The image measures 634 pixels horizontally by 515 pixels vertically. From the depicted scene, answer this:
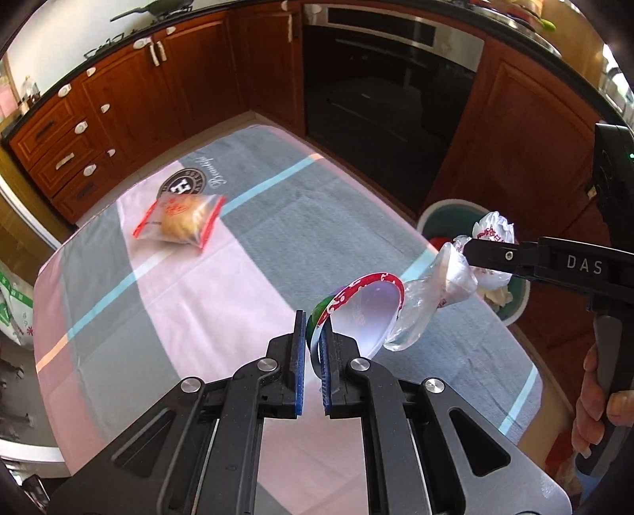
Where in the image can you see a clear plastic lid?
(410, 321)

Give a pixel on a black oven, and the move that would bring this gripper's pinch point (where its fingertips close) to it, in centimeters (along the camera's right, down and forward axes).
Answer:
[380, 82], offset (19.4, -51.7, 39.8)

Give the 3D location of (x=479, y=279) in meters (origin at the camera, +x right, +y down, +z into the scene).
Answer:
(0.118, 0.016, 0.140)

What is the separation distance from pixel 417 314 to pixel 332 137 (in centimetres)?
87.8

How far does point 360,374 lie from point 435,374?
0.17 meters

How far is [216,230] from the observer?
26.7cm

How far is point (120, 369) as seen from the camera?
18.2 cm

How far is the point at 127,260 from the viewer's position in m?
0.25

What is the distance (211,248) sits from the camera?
0.26 meters

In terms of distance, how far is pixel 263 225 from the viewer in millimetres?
270

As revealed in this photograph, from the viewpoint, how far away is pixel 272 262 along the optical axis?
9.77 inches

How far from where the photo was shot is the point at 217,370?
0.630 ft

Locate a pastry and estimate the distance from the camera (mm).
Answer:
(180,223), 242 mm

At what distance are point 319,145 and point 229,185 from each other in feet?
2.52

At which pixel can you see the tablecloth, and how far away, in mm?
(178, 300), 225 mm

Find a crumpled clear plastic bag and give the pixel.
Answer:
[455,273]

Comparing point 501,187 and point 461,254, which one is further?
point 501,187

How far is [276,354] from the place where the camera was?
0.09m

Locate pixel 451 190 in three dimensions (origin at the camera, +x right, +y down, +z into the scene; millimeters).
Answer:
(388, -183, 575)

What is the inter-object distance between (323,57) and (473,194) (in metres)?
0.62

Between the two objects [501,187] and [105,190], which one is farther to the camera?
[105,190]
